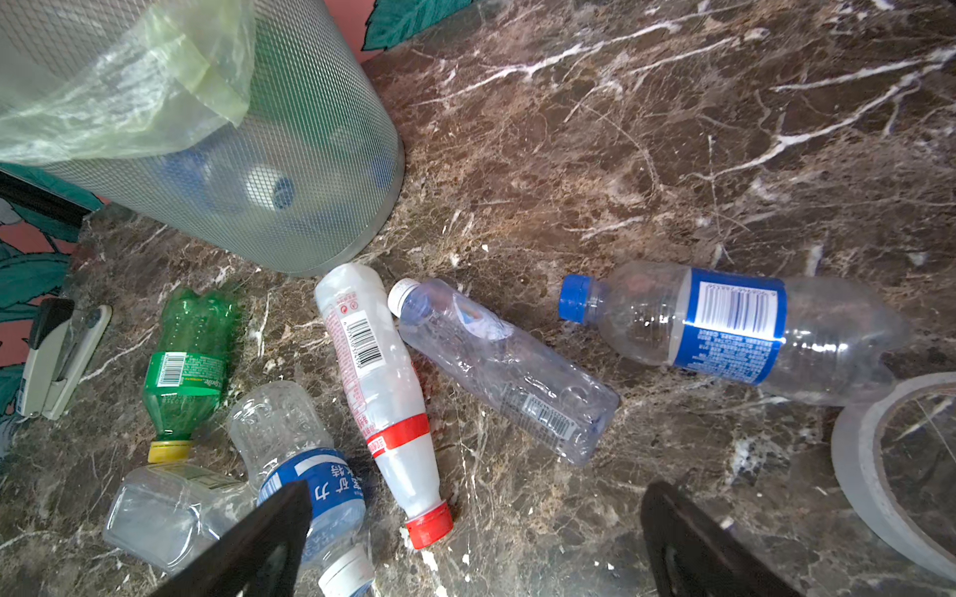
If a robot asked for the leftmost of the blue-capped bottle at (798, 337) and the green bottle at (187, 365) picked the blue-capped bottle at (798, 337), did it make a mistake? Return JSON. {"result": "yes"}
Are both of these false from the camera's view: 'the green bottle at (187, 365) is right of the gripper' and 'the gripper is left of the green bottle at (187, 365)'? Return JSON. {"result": "yes"}
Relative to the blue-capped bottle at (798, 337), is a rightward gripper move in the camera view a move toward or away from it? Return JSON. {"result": "toward"}
